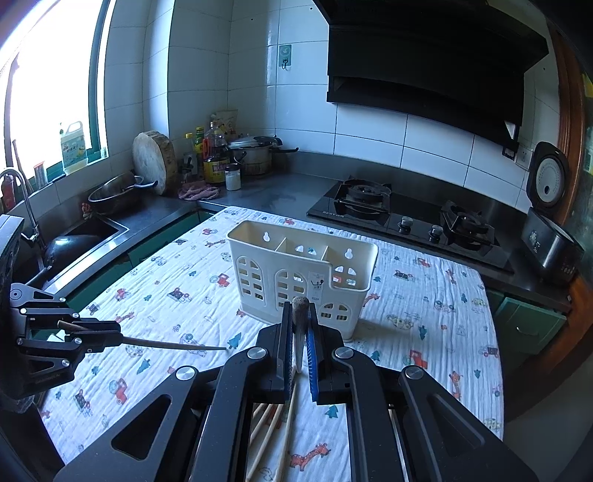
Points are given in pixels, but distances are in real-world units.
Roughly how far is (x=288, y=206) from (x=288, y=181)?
0.951 ft

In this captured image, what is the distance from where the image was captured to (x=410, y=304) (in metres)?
0.389

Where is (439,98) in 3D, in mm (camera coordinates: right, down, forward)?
(599, -642, 642)

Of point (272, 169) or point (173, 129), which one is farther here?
point (272, 169)

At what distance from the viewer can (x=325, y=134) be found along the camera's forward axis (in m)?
1.008

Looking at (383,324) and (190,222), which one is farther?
(190,222)

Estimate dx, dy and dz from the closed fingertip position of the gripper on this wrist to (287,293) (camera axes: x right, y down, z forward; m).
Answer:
(-0.012, 0.018, 0.173)

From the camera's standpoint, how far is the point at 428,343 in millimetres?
314

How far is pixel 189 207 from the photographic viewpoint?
0.814 m

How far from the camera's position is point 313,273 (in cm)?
26.8

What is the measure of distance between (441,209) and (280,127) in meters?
0.890

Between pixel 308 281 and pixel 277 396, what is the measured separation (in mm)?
211

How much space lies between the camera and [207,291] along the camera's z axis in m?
0.409

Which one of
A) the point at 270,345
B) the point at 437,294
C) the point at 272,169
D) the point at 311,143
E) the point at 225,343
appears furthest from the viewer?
the point at 272,169

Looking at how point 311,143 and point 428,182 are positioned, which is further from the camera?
point 311,143

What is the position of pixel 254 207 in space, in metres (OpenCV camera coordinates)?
(-0.140, -0.156, 0.769)

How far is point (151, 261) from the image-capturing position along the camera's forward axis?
1.558 feet

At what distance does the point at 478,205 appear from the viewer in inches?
31.70

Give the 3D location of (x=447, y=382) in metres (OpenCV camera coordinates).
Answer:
(0.232, 0.198, 0.248)

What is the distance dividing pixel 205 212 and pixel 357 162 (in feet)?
2.364

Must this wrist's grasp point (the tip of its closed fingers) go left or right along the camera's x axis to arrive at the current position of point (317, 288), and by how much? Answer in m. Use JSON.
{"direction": "right", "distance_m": 0.026}

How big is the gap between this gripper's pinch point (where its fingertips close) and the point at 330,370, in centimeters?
5.5

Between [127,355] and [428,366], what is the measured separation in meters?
0.480

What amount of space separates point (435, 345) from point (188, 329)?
0.413 metres

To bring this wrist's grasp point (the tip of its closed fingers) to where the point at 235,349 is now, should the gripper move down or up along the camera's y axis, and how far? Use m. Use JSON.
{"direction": "down", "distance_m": 0.108}

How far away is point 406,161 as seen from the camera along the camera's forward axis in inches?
35.88

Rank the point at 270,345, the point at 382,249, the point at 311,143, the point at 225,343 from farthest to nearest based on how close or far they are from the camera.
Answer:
1. the point at 311,143
2. the point at 382,249
3. the point at 225,343
4. the point at 270,345
